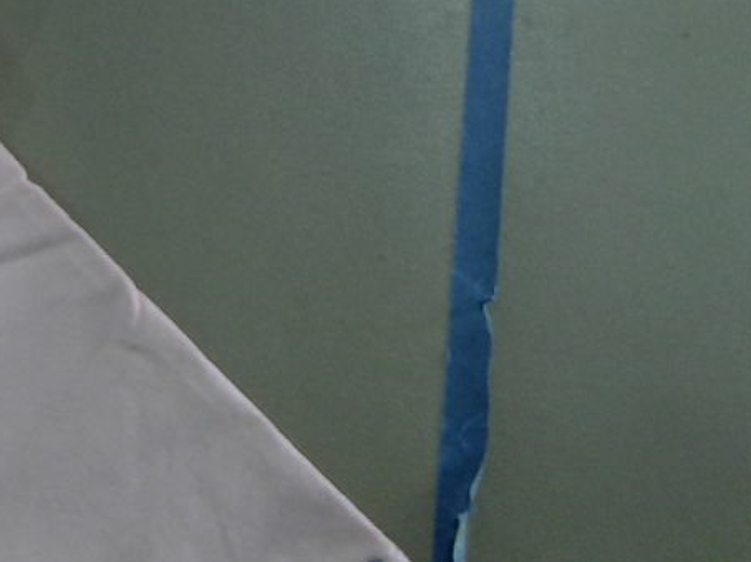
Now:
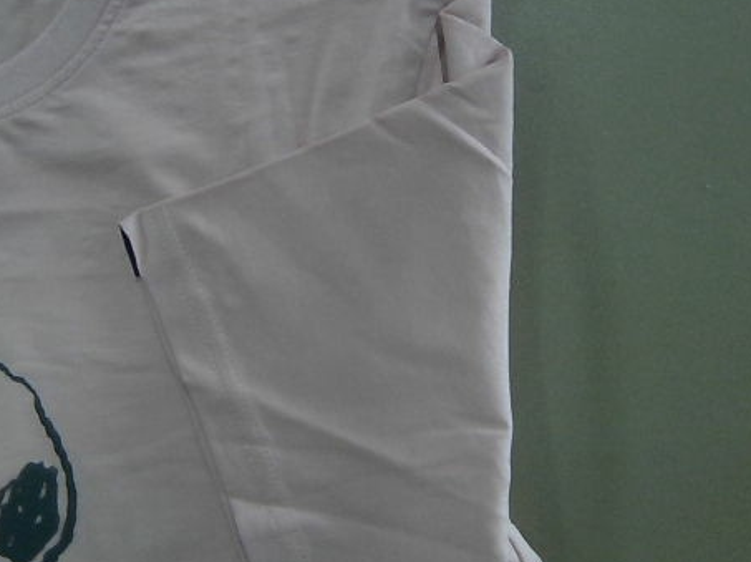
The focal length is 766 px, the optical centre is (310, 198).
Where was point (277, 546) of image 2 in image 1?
out of view
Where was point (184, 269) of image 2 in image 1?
out of view
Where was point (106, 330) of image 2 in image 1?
out of view
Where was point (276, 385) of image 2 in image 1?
out of view
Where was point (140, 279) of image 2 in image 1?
out of view
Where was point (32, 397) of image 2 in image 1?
out of view
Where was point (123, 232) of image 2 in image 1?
out of view
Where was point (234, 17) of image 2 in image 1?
out of view
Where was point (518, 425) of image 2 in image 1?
out of view
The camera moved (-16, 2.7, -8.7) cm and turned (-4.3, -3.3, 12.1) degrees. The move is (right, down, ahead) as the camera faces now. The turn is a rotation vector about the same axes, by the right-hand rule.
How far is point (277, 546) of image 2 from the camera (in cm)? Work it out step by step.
Match in image 1: out of view, so can't triangulate
Estimated depth ≈ 26.0 cm
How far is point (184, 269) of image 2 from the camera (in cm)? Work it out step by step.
Match in image 1: out of view, so can't triangulate
Estimated depth ≈ 27.8 cm
